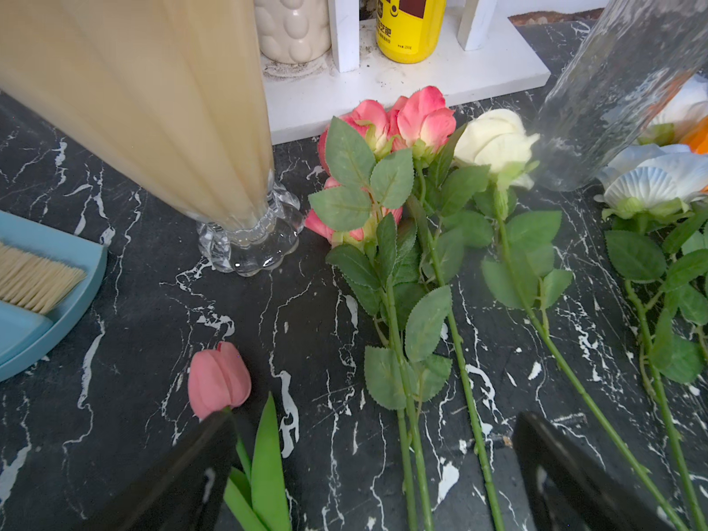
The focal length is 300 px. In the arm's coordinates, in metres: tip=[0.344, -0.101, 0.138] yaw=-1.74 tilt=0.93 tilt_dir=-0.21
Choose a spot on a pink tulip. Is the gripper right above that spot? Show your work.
Pink tulip: at (217, 377)
Spot straight below the gripper: (366, 422)
Error right in the image ≈ -0.097 m
Error up in the image ≈ 0.024 m
Image right, in the arm's axes = (cos(yaw), sin(yaw)) = (cos(-1.74), sin(-1.74)) = (-0.168, -0.986)
Image up, in the arm's axes = (-sin(yaw), cos(yaw)) = (0.986, -0.168)
Move = error right × image right + error up × image up = -0.097 × (-0.168, -0.986) + 0.024 × (0.986, -0.168) = (0.040, 0.092) m
Target = tip + move = (0.344, -0.101) + (0.040, 0.092) = (0.384, -0.009) m
Distance to move = √(0.040² + 0.092²) = 0.100 m
Lined up (within 0.02 m)? 0.100 ≥ 0.02, so no
